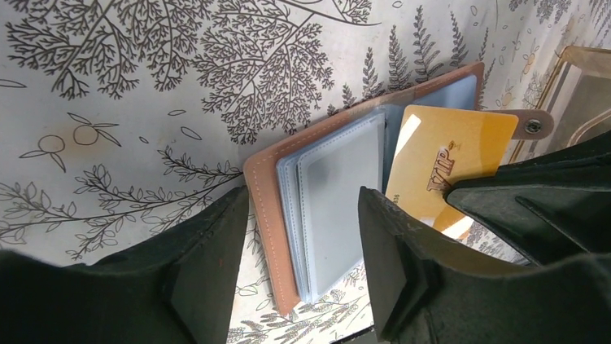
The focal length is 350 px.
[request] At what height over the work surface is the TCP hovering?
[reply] 1.8cm
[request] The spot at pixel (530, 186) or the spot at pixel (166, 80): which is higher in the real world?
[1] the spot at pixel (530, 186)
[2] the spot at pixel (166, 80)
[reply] 1
